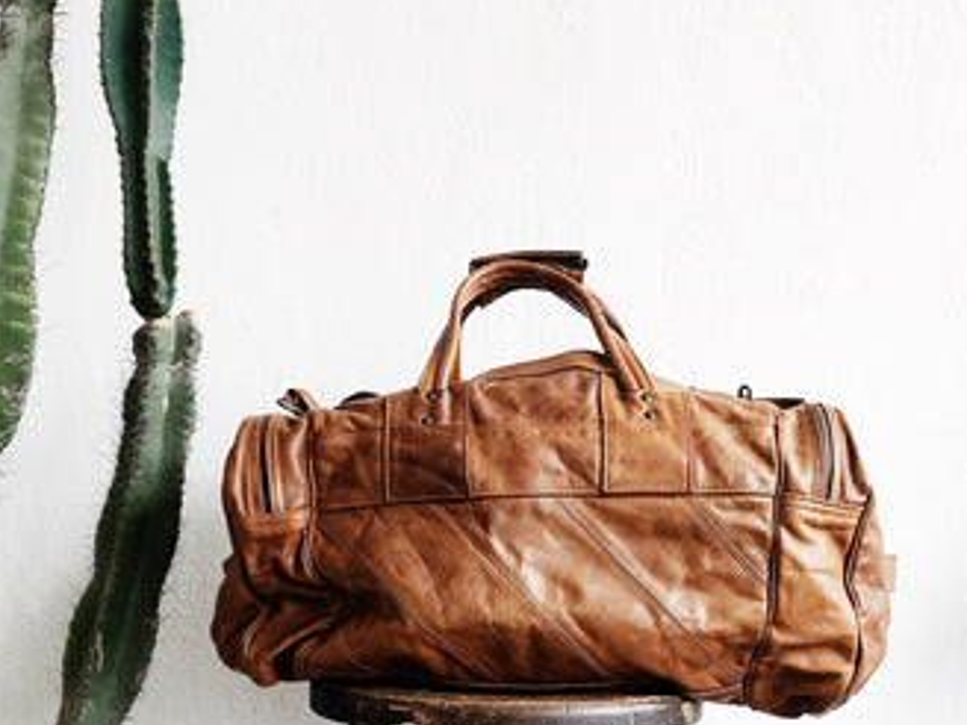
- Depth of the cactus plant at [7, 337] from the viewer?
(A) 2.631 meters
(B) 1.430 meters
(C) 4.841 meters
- (B) 1.430 meters
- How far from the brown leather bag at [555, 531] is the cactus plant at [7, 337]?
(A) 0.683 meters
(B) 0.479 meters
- (B) 0.479 meters
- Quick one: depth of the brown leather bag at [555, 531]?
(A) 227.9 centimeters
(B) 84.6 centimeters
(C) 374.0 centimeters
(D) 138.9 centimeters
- (D) 138.9 centimeters
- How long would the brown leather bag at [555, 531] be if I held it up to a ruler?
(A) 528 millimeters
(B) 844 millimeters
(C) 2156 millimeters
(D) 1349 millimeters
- (A) 528 millimeters
